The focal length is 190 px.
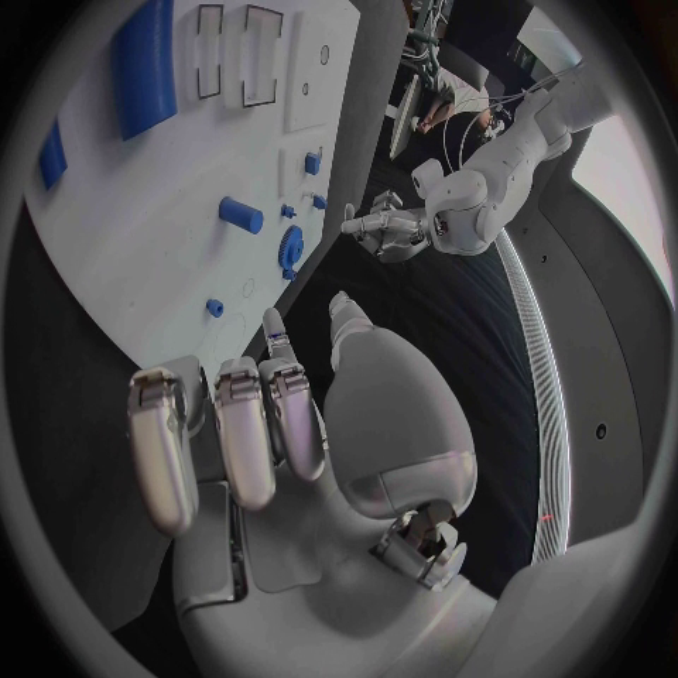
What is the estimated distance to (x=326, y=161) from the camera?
0.933 ft

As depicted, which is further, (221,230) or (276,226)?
(276,226)

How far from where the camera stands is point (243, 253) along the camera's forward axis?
7.45 inches

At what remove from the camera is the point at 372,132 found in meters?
0.465

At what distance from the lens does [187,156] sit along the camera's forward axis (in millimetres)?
82

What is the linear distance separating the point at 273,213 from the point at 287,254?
0.067 metres

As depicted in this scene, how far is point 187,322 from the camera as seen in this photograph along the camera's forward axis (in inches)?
5.46

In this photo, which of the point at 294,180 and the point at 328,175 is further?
the point at 328,175

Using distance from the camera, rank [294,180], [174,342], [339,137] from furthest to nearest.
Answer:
[339,137]
[294,180]
[174,342]

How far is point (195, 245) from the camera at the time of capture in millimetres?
119

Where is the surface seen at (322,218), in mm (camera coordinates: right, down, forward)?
(-23, -211, 387)

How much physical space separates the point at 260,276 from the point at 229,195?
0.387ft

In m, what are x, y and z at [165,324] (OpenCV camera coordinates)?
(-0.131, -0.009, 0.115)

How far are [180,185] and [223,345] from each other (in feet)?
0.534

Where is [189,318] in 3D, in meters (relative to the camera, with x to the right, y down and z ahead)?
(-0.126, -0.014, 0.140)

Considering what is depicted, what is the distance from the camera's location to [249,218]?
12.3 centimetres

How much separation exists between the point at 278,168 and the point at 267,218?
0.050m

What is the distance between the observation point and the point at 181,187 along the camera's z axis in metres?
0.088

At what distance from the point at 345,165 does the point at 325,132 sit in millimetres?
193

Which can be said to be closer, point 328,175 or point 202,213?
point 202,213

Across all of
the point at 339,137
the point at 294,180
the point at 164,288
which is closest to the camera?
the point at 164,288

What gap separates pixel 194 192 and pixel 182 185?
0.011 m

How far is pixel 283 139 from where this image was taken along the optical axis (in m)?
0.164
